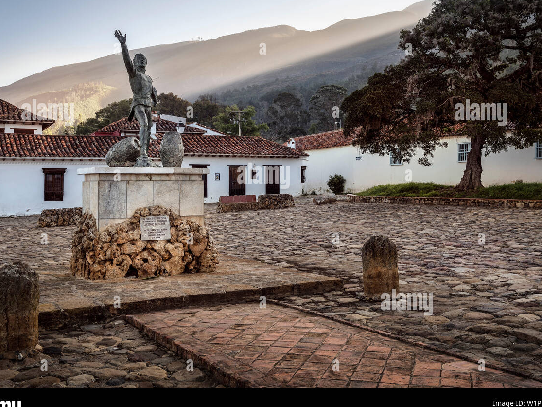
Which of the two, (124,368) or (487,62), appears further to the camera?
(487,62)

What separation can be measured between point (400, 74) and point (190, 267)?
55.4 feet

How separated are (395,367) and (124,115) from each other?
162 feet

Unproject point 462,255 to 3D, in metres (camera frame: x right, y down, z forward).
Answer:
(3.20, 0.87, 8.08)

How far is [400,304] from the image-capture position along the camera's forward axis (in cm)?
502

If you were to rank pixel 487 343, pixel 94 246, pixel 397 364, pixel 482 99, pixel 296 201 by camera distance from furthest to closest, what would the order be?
1. pixel 296 201
2. pixel 482 99
3. pixel 94 246
4. pixel 487 343
5. pixel 397 364

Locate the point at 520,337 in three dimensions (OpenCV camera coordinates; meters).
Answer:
(2.03, 1.09, 3.95)

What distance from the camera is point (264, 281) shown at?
228 inches

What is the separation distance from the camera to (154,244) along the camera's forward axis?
246 inches

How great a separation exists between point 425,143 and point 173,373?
18.4 m

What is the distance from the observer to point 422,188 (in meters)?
23.2

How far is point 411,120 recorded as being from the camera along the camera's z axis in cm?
1989

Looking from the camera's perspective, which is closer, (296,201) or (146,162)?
(146,162)

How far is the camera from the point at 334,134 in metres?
36.2

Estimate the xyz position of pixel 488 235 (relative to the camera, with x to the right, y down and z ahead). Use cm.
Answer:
(477, 70, 1058)

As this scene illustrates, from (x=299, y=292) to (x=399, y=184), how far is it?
2001 cm

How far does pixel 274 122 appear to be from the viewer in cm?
6503

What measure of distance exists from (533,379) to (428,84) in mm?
18621

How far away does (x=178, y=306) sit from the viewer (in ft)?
16.2

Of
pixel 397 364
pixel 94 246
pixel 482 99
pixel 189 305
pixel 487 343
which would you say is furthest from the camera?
pixel 482 99

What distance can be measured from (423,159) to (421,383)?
19.2 meters

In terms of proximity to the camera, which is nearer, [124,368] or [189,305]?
[124,368]

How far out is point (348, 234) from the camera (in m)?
11.4
